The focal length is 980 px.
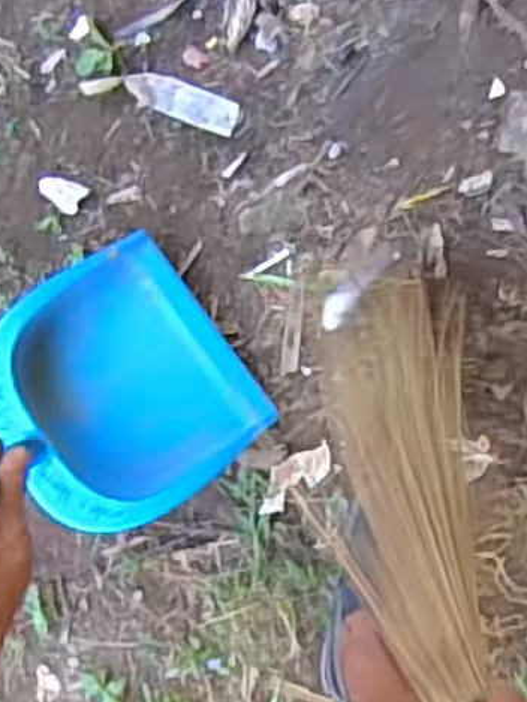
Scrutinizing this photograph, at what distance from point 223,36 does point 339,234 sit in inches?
11.09

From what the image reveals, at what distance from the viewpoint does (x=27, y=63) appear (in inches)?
47.14

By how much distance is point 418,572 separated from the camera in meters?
0.73

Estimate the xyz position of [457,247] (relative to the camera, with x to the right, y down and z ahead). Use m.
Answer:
(0.232, -0.125, 1.193)

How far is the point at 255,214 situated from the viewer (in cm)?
120.4

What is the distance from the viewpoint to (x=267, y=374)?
121.4 cm

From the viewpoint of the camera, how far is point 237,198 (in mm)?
1207

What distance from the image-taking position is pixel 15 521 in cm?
59.8

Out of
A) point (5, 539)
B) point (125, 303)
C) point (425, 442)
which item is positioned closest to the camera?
point (5, 539)

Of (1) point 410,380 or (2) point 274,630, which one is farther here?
(2) point 274,630

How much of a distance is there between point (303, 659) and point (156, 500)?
11.26 inches

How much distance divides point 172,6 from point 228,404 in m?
0.49

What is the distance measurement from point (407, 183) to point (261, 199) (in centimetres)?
17.8

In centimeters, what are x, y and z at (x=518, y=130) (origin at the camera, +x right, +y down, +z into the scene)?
(30.4, -26.4, 118.7)

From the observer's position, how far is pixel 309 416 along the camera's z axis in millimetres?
1206

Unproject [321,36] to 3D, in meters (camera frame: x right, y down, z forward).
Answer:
(0.070, -0.384, 1.192)

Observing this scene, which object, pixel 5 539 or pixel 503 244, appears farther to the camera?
pixel 503 244

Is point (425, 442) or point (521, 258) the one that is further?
point (521, 258)

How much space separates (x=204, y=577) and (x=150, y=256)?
1.298 feet

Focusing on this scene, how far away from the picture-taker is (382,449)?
0.83 meters

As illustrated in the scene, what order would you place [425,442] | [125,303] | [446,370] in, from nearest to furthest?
[425,442] < [446,370] < [125,303]

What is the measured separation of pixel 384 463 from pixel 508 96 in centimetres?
56.6

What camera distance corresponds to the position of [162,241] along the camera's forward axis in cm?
120.6
